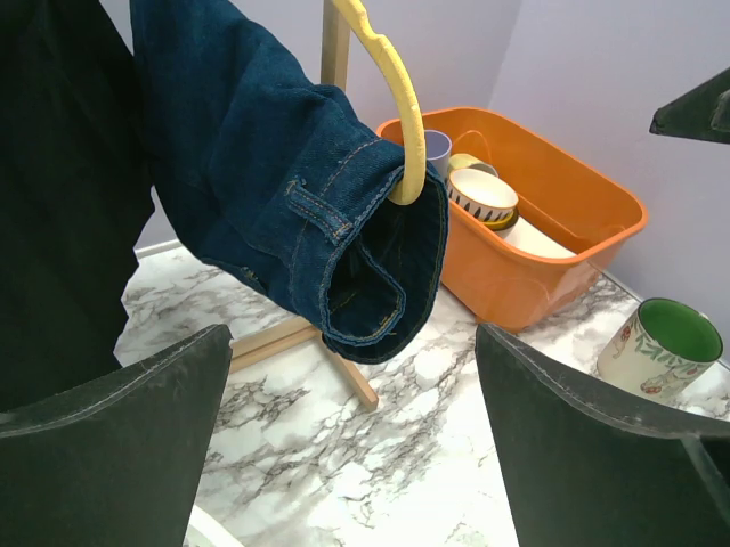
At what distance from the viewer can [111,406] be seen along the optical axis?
0.273ft

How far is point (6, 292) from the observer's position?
25.2 cm

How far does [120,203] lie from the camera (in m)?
0.40

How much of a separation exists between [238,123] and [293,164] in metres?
0.06

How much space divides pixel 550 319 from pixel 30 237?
25.60 inches

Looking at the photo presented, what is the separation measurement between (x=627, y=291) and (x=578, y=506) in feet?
2.62

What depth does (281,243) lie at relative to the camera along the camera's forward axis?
0.819ft

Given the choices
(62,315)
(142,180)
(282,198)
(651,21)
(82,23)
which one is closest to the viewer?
(282,198)

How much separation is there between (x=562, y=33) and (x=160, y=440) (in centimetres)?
90.0

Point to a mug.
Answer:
(667, 343)

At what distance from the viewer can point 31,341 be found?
0.879 feet

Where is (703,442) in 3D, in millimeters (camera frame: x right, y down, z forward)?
(36, 18, 48)

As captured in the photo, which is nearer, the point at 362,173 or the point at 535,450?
the point at 535,450

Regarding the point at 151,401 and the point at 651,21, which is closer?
the point at 151,401

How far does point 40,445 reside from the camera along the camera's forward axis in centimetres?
6.6

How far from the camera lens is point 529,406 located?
0.329 ft

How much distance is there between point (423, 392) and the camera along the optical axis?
1.870ft

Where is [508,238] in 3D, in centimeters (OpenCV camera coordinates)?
(23.2, -6.7, 73.9)
